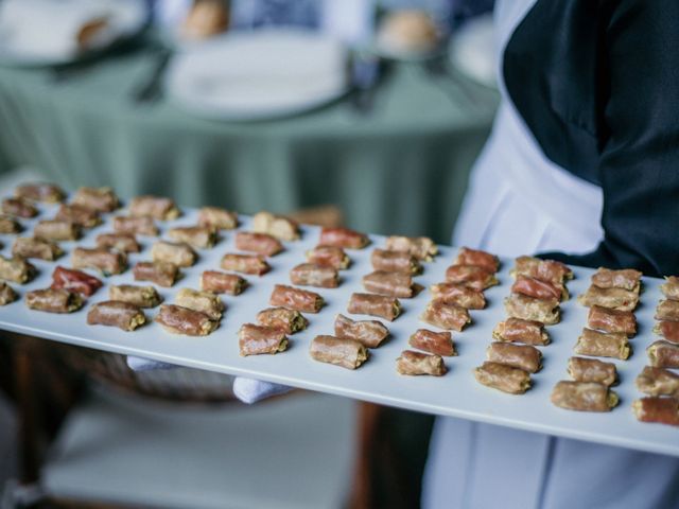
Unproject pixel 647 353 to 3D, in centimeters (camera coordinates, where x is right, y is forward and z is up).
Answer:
(34, 81, -11)

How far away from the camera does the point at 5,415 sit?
2.11 metres

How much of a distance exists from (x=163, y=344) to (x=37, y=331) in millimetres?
153

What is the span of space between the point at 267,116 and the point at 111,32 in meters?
0.71

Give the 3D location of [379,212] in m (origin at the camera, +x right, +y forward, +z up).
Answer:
(0.10, 1.86, 0.11)

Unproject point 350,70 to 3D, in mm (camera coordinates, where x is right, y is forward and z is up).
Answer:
(29, 1939, 483)

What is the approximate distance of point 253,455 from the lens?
4.65ft

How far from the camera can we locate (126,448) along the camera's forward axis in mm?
1444

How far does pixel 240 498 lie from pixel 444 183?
0.92 m

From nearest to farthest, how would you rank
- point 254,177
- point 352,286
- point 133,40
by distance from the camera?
point 352,286 < point 254,177 < point 133,40

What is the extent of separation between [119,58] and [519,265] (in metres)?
1.55

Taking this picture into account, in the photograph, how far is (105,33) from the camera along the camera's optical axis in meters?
2.16

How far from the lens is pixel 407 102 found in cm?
183

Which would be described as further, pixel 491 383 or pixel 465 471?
pixel 465 471

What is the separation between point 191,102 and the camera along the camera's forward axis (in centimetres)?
180

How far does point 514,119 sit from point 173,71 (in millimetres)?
1103

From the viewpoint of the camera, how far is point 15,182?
2066 millimetres

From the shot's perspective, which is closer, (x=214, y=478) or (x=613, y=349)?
(x=613, y=349)

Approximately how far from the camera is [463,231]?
134 cm

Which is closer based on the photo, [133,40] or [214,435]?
[214,435]

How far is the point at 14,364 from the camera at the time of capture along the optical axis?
5.26 ft

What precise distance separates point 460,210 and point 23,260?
1.19m

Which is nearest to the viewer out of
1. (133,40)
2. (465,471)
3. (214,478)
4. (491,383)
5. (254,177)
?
(491,383)
